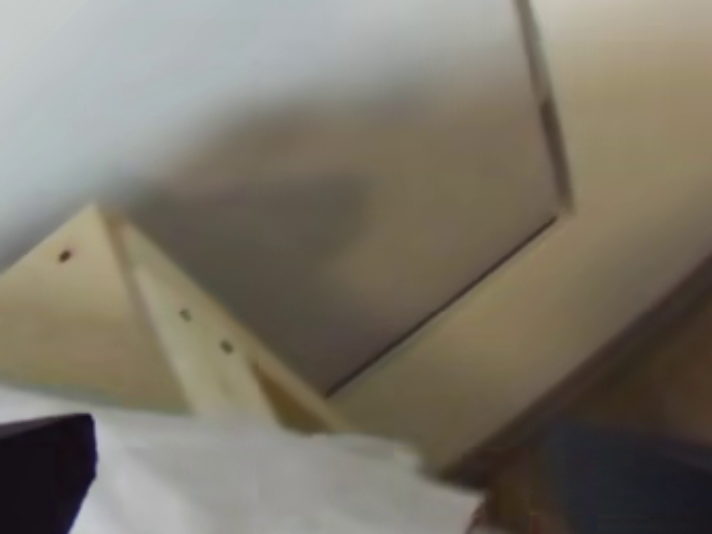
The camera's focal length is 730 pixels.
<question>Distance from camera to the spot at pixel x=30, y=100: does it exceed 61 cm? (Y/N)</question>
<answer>N</answer>
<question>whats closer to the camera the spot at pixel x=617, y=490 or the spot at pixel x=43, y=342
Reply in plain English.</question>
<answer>The spot at pixel x=617, y=490 is closest.</answer>
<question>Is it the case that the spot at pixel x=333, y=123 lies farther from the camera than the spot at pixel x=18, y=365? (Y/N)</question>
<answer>Y</answer>
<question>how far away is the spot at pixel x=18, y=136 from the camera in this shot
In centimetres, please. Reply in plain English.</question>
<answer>It's roughly 32.6 cm from the lens.</answer>
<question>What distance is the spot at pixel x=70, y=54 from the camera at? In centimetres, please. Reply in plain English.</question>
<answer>The depth is 31.5 cm.</answer>
